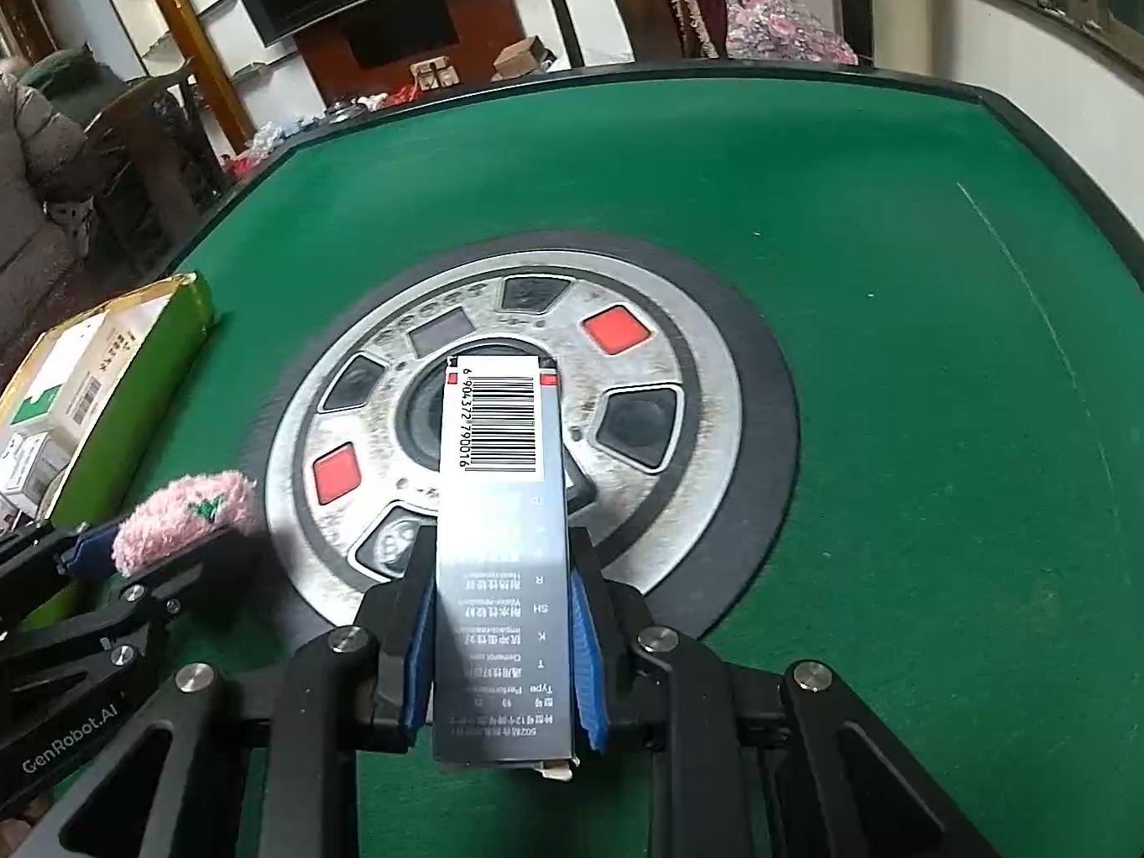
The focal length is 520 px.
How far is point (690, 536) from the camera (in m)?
0.147
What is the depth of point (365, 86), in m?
2.070
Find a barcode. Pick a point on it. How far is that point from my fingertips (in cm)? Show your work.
Where the fingertips would meet: at (503, 549), depth: about 12.9 cm
Barcode: at (499, 423), depth: about 11.9 cm
Forward = object depth - fingertip depth = 11.9 - 12.9 = -1.0 cm
Right of the fingertips: about -0.1 cm
Down from the fingertips: about -3.3 cm
Straight-line distance = sqrt(forward^2 + right^2 + down^2) = sqrt((-1.0)^2 + (-0.1)^2 + (-3.3)^2) = 3.4 cm
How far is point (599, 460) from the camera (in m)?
0.174
